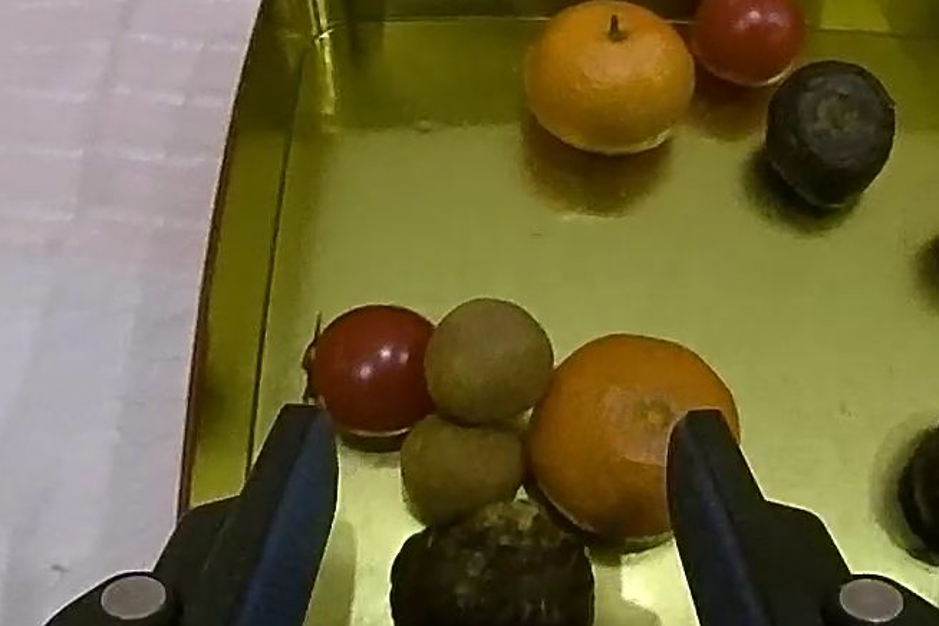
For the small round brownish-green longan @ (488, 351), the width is 2.4 cm.
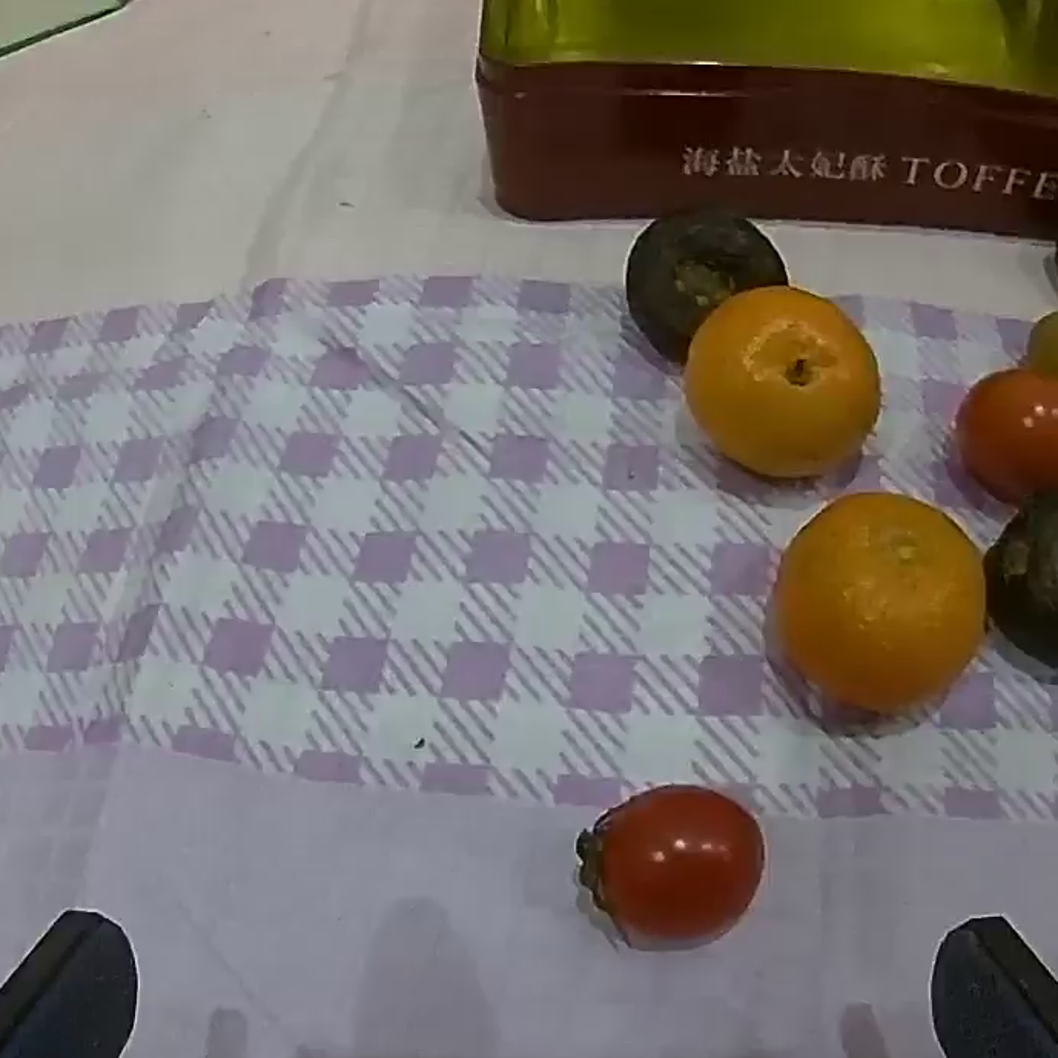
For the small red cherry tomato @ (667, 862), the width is 3.7 cm.
